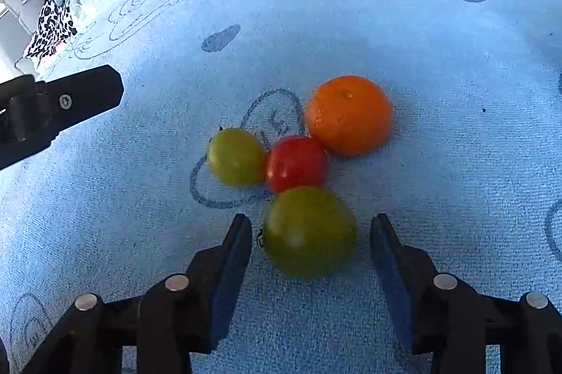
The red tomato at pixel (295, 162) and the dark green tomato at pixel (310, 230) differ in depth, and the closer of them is the dark green tomato.
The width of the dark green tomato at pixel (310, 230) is 3 centimetres.
